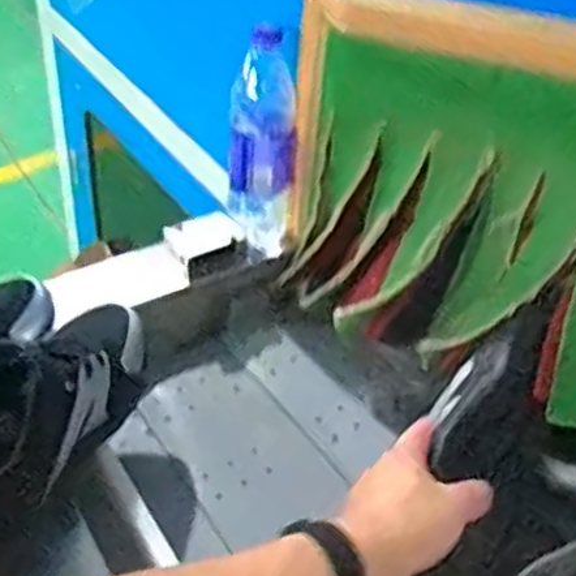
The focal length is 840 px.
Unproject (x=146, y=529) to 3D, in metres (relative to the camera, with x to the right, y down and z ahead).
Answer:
(-0.107, 0.183, 0.627)

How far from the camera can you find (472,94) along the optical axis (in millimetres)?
745

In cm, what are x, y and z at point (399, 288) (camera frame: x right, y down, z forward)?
(10.0, 0.1, 77.6)

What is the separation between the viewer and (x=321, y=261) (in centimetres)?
85.4

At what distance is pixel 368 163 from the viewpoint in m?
0.807

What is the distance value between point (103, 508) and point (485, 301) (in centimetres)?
39.1

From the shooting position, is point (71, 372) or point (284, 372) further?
point (284, 372)

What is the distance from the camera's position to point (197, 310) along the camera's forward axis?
0.864 metres

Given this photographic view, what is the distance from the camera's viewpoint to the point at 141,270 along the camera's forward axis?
0.859m

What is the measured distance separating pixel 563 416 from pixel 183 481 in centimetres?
32.2

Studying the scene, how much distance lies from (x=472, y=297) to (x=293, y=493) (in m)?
0.246

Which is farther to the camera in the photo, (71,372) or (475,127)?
(475,127)

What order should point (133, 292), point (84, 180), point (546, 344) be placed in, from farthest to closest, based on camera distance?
point (84, 180) → point (133, 292) → point (546, 344)

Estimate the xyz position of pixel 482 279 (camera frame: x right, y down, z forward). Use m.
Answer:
(0.177, -0.007, 0.790)

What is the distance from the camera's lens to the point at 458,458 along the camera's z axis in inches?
25.09

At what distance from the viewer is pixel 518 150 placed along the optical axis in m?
0.746

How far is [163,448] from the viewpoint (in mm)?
770

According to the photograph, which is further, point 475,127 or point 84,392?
point 475,127

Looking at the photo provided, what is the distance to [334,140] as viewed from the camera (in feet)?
2.680

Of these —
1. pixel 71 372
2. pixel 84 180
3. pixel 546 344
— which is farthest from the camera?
pixel 84 180

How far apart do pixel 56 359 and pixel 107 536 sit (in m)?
0.138

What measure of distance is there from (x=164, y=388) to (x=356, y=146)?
296 millimetres
